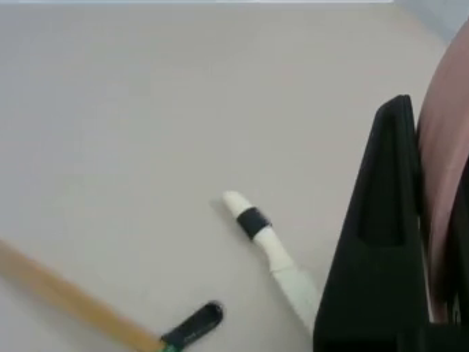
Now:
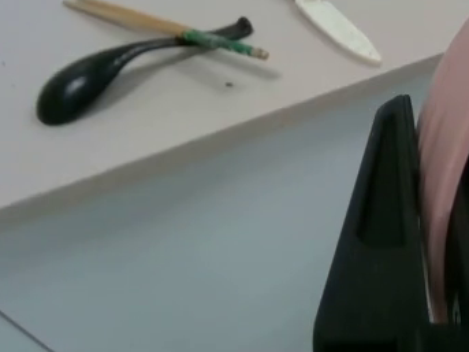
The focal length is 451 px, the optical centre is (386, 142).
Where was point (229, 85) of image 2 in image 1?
out of view
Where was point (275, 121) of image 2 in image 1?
out of view
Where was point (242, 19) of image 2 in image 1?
[212, 304]
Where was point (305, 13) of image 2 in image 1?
[283, 287]
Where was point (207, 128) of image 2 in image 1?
out of view
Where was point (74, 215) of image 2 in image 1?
out of view
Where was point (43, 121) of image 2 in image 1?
out of view
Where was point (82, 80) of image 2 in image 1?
out of view
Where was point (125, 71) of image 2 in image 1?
out of view
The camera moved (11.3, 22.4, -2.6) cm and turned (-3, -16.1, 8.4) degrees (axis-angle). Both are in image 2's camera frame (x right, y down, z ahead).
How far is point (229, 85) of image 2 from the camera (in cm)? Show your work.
Same point in image 1: out of view, so can't triangulate
Depth by eye: about 34.5 cm
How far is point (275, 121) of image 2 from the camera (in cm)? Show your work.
Same point in image 1: out of view, so can't triangulate
Depth by eye: about 33.3 cm
